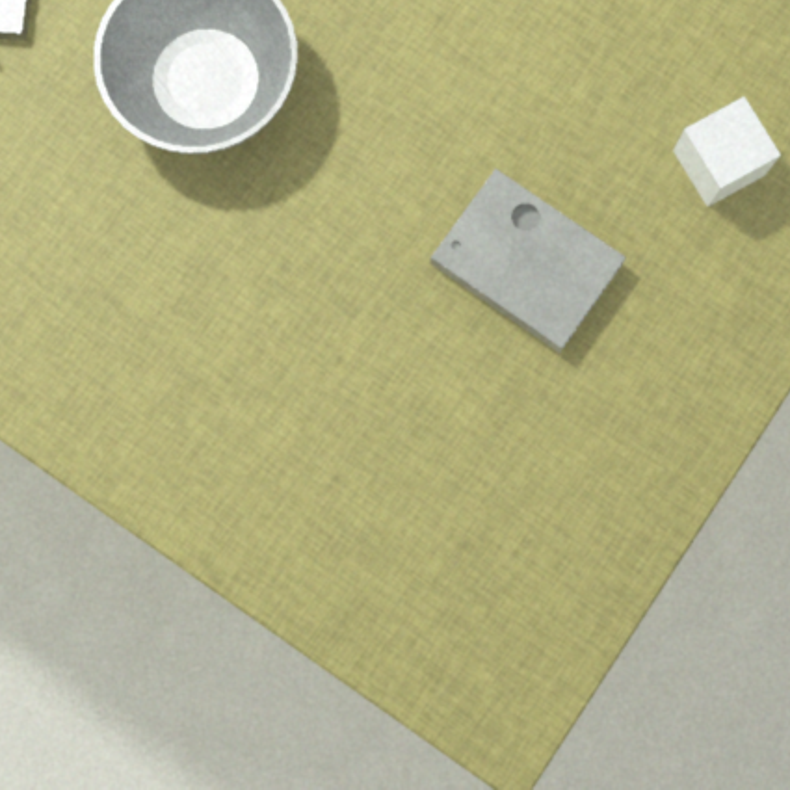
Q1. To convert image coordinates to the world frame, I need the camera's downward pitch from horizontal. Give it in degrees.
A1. about 82 degrees

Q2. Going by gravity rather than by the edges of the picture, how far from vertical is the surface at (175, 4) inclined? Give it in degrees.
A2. about 37 degrees

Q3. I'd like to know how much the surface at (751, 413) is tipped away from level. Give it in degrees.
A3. about 0 degrees

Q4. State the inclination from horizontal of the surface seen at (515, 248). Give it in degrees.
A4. about 0 degrees

